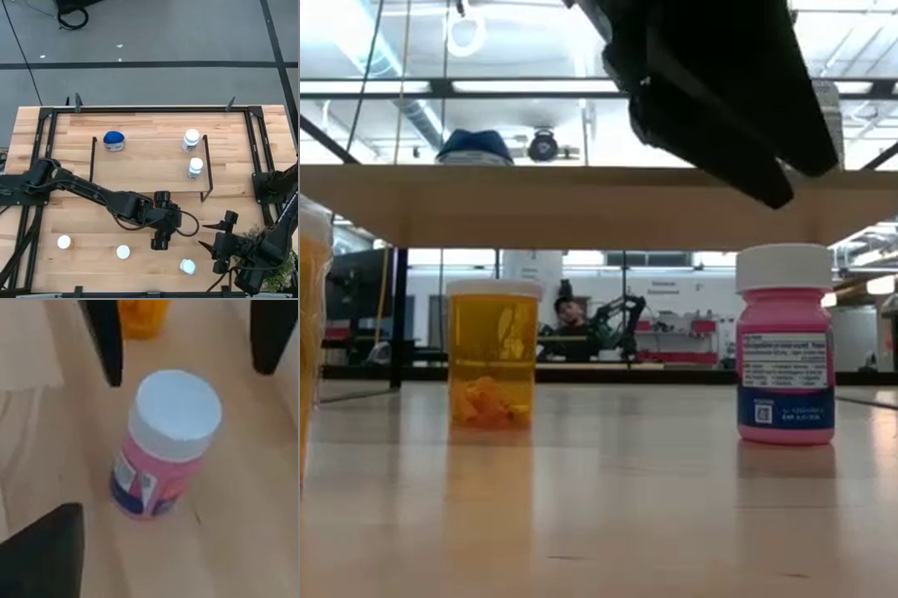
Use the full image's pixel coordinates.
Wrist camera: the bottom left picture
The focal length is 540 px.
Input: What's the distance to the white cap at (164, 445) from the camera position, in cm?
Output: 22.2 cm.
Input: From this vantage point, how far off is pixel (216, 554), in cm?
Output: 27.8 cm.
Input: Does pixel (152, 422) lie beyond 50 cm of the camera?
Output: No.
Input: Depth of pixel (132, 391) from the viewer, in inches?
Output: 12.8 in.
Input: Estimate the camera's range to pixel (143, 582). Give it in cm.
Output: 26.1 cm.
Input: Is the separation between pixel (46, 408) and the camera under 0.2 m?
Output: No.
